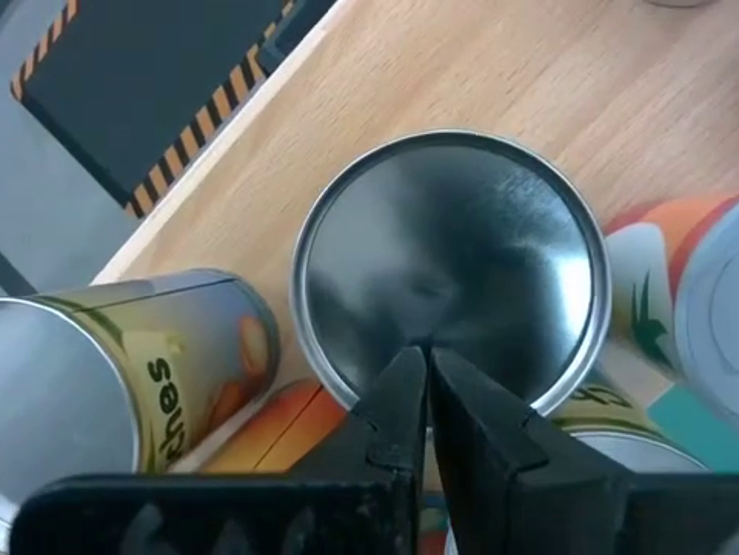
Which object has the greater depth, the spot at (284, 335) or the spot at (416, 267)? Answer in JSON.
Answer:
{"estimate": "spot at (284, 335)"}
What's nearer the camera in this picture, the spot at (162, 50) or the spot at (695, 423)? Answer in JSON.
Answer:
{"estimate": "spot at (695, 423)"}
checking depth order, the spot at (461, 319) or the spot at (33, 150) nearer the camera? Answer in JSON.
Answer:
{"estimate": "spot at (461, 319)"}
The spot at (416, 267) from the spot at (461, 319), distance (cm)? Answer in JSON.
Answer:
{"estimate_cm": 1.7}
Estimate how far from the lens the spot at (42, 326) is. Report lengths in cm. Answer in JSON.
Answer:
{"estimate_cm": 12.4}
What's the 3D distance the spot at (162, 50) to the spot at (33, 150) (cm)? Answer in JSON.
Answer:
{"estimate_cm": 44.4}
